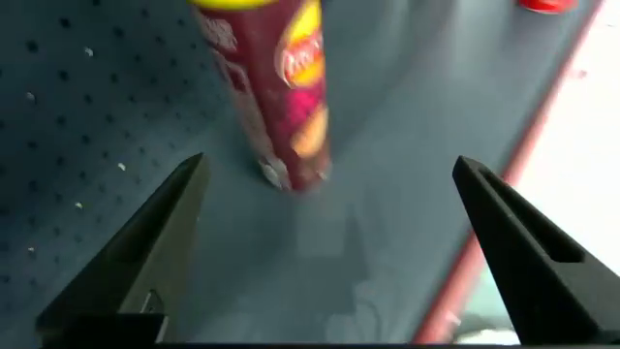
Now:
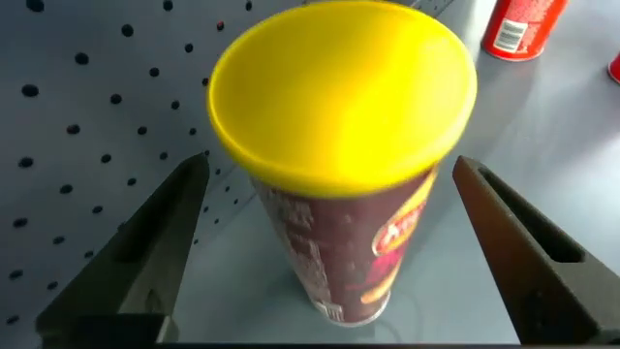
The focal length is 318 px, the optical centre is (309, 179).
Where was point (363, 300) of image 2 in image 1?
[297, 150]
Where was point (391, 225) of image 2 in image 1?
[286, 50]
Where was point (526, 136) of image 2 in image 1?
[443, 50]
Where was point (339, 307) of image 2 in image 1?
[283, 165]
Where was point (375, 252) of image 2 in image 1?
[285, 79]
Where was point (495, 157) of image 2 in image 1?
[417, 68]
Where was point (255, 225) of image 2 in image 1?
[221, 133]
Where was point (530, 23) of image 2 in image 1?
out of view
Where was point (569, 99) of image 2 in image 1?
[479, 19]
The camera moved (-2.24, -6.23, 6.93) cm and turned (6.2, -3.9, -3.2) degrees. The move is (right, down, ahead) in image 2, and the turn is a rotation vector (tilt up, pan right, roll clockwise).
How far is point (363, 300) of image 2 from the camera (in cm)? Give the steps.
Match in image 1: (297, 150)
Lens distortion: small
Corrected for the turn = (297, 150) rotated by (-6.2, 3.9, 3.2) degrees = (319, 184)
Parallax in y = 184 - 300 = -116 px
Pixels from centre = 184 - 179 = 5 px
Depth = (focal length * move down - pixels from centre * move ahead) / parallax = (318 * (-6.23) - 5 * 6.93) / (-116) = (-1981.14 - 34.65) / (-116) = -2015.79 / (-116) = 17.4 cm
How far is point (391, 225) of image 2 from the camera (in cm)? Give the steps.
Match in image 1: (286, 50)
Lens distortion: small
Corrected for the turn = (286, 50) rotated by (-6.2, 3.9, 3.2) degrees = (314, 88)
Parallax in y = 88 - 225 = -137 px
Pixels from centre = 88 - 179 = -91 px
Depth = (focal length * move down - pixels from centre * move ahead) / parallax = (318 * (-6.23) - (-91) * 6.93) / (-137) = (-1981.14 - (-630.63)) / (-137) = -1350.51 / (-137) = 9.9 cm
